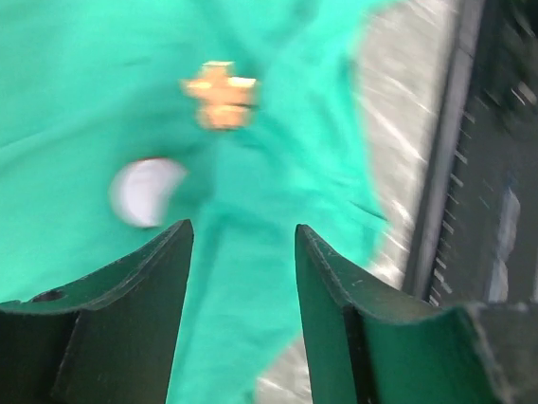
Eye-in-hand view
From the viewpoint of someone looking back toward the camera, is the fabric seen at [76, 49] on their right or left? right
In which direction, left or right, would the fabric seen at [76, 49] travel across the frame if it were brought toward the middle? right
